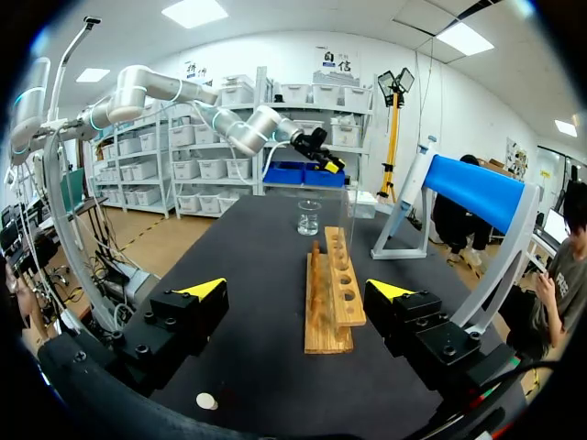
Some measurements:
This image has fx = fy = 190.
[request] Which one is deeper in the image, point [273, 252] or point [150, 126]?
[reply] point [150, 126]
[request] Now determine: point [253, 193] or point [167, 279], which is farther from the camera?
[reply] point [253, 193]
[request] what depth is point [311, 131] at
Report lengths in m. No need to be exact.
[reply] 1.8 m
[request] From the camera's point of view, is point [356, 73] or point [354, 283] farther away?
[reply] point [356, 73]
